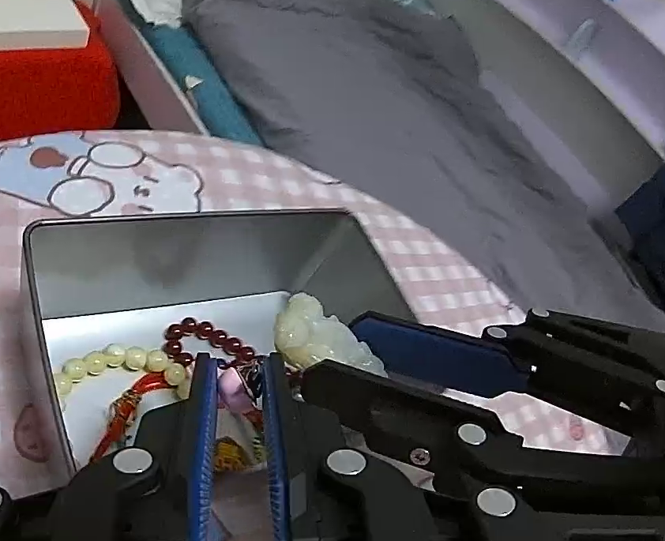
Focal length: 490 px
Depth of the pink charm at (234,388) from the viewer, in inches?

4.8 inches.

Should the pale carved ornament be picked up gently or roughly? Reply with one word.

Gently

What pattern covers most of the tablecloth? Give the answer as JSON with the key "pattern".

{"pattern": "checked"}

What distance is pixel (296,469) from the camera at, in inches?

3.1 inches.

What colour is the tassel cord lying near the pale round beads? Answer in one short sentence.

The cord is red.

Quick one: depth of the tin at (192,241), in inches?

7.2 inches.

